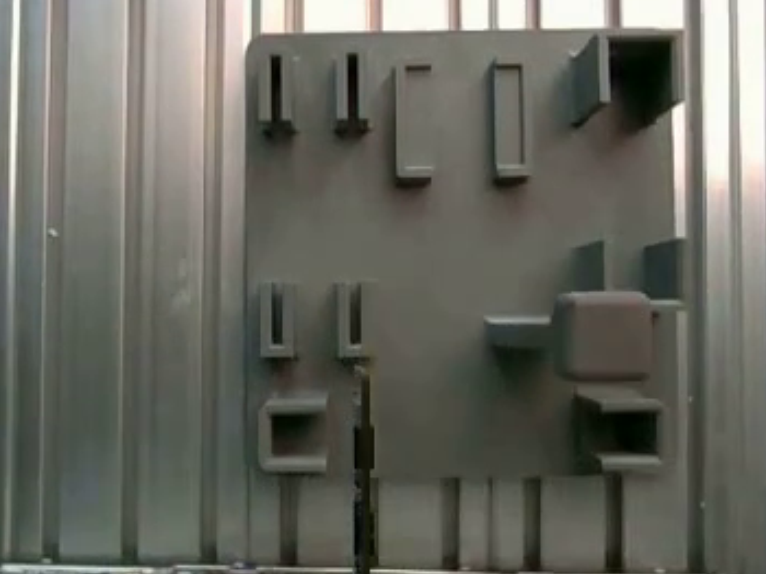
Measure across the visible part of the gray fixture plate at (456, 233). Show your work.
Physical size: about 21.5 cm
Opposite edges: (459, 33), (459, 476)
Size in the image = 476 - 33 = 443 px
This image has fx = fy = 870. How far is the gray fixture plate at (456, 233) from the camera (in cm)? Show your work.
Depth = focal length * physical size / size in the image = 870 * 21.5 / 443 = 42.2 cm
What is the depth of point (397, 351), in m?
0.421
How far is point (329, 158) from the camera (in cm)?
42.4
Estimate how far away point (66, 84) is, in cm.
43.7
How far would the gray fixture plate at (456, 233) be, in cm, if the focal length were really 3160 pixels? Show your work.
Depth = focal length * physical size / size in the image = 3160 * 21.5 / 443 = 153.4 cm
